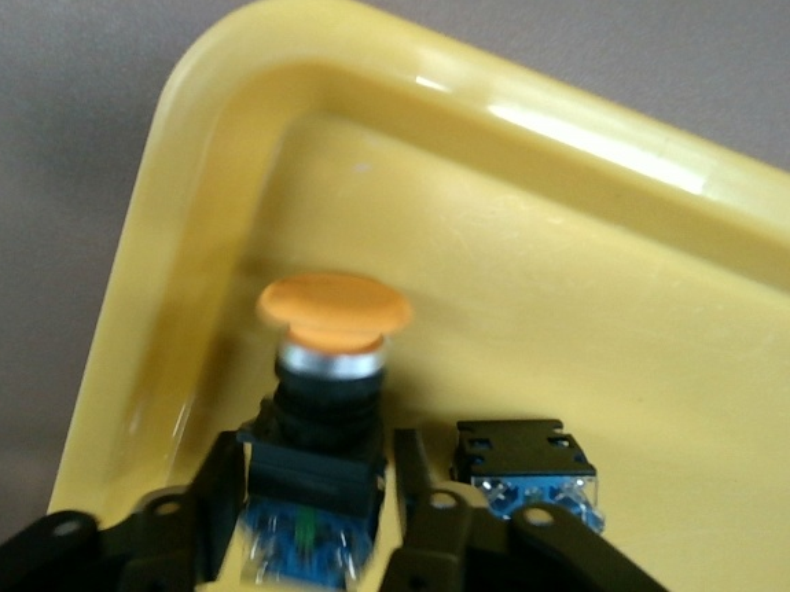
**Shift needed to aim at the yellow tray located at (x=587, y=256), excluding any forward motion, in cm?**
7.7cm right / 6.3cm up

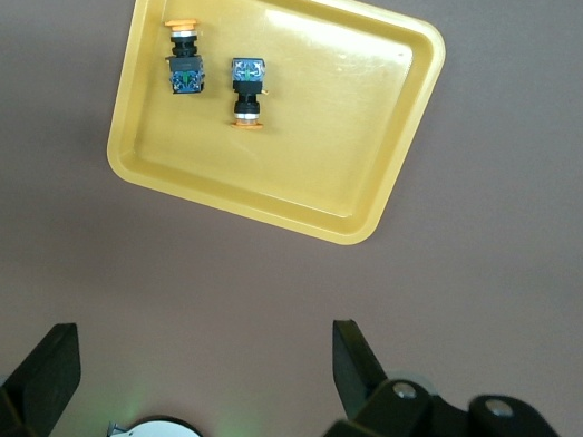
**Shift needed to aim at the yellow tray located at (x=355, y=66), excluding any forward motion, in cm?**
14.9cm right / 13.9cm up

